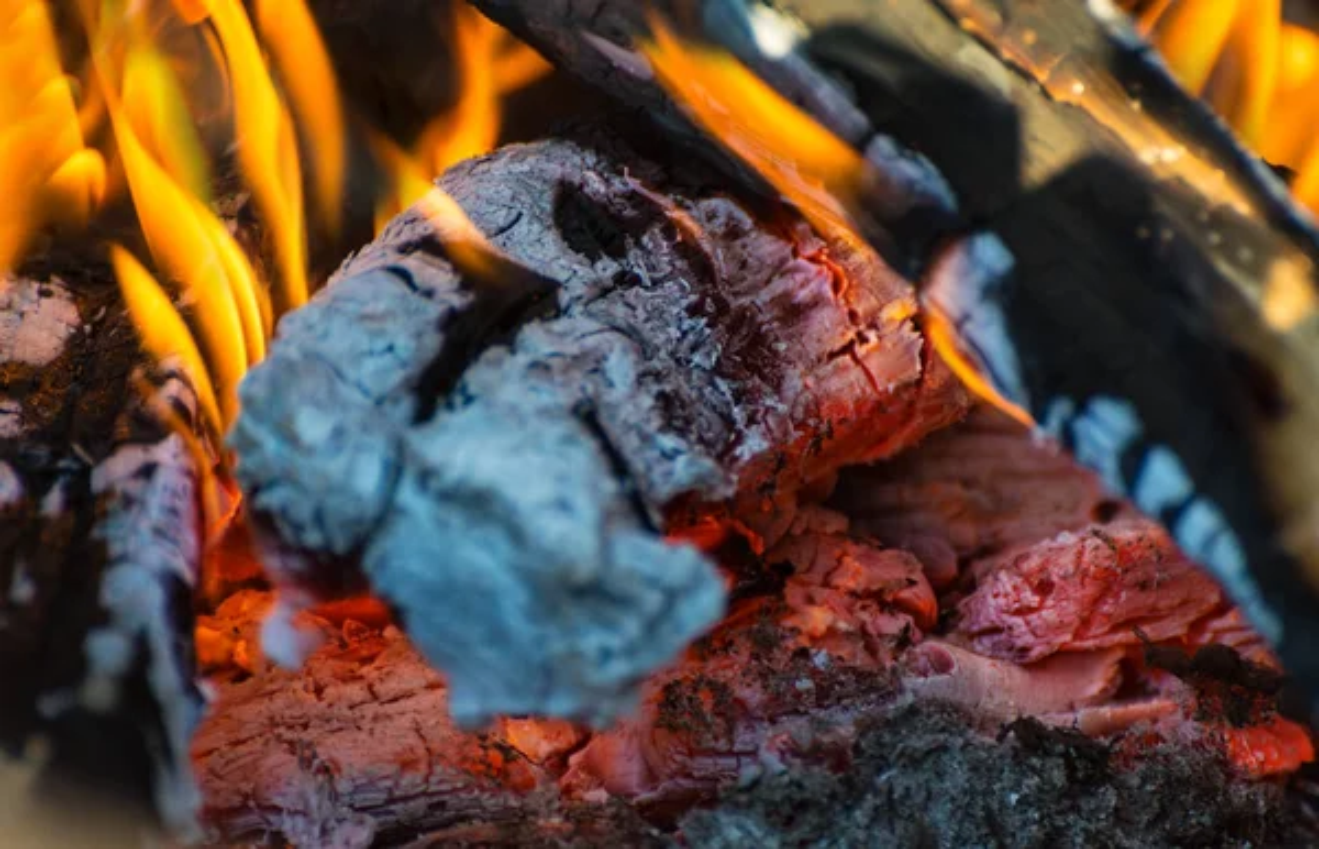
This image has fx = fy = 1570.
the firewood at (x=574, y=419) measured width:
10.1 cm
